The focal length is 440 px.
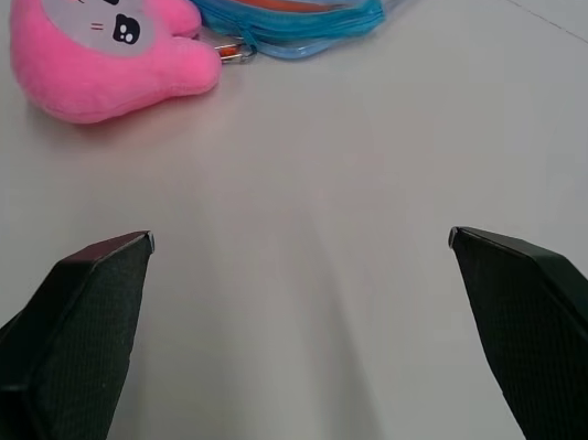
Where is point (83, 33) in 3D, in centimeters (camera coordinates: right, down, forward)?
(-9.0, -7.9, 18.0)

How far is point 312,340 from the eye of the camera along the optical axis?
7.28 inches

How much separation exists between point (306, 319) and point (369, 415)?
4.5cm

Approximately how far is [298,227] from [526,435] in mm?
145

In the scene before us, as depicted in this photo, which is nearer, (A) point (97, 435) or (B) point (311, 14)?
(A) point (97, 435)

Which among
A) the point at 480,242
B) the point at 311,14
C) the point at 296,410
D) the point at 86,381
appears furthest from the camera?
the point at 311,14

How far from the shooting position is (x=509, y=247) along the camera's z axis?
81 mm

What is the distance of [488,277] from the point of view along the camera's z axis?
0.291ft

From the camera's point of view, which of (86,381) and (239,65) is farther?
(239,65)

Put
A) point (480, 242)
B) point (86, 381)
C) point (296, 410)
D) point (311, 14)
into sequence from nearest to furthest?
point (86, 381)
point (480, 242)
point (296, 410)
point (311, 14)

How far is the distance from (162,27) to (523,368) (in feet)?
0.677

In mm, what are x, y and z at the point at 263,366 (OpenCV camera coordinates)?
(-13, 60, 179)

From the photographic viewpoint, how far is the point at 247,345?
0.599 ft

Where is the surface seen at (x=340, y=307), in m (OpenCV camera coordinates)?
(0.020, 0.038, 0.192)

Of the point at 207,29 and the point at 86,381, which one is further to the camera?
the point at 207,29

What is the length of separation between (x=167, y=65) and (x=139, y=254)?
0.135 meters

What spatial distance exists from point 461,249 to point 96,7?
0.593 feet

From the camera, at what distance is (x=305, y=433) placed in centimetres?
16.7

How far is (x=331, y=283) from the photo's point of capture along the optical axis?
0.197 m

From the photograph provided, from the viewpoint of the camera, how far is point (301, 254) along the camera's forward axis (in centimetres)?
20.4

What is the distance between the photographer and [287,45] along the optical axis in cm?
25.4

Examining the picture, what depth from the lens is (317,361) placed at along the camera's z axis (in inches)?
7.12
